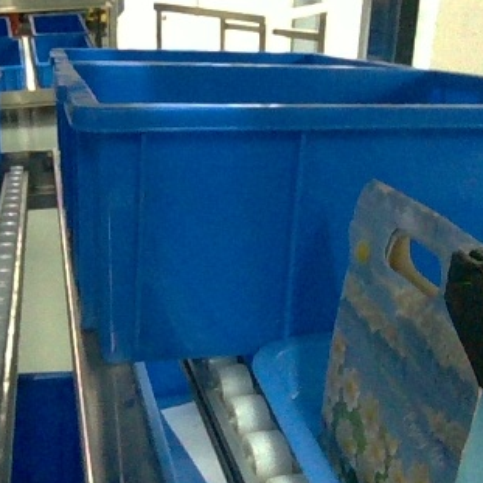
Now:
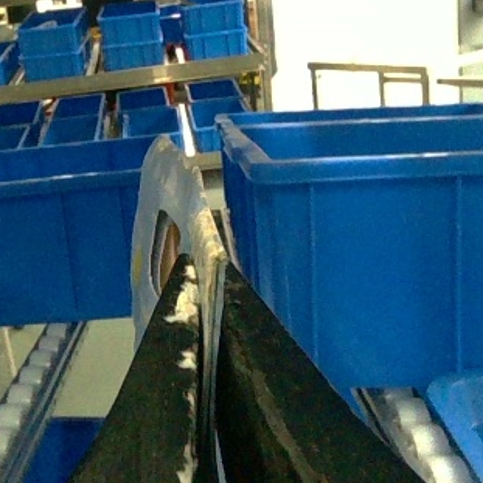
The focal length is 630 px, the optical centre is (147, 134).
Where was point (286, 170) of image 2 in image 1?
[113, 116]
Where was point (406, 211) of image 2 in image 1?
[244, 168]
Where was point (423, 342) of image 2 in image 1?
[251, 309]
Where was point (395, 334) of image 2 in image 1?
[223, 301]
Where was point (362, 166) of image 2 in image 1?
[200, 115]
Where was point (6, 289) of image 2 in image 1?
out of view
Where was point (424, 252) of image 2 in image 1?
[260, 213]
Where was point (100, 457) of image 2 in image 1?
on the gripper
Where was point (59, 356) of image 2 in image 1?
out of view
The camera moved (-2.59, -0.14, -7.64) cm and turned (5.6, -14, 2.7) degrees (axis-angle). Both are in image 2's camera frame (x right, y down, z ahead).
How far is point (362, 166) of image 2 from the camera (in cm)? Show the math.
In image 1: (200, 115)
Lens distortion: small
Corrected for the turn = (200, 115) rotated by (-5.6, 14, -2.7) degrees = (362, 171)
Parallax in y = 171 - 166 = 5 px, too small to triangulate
Depth by eye: about 42.2 cm
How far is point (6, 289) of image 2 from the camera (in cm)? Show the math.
In image 1: out of view, so can't triangulate
Depth by eye: about 70.7 cm
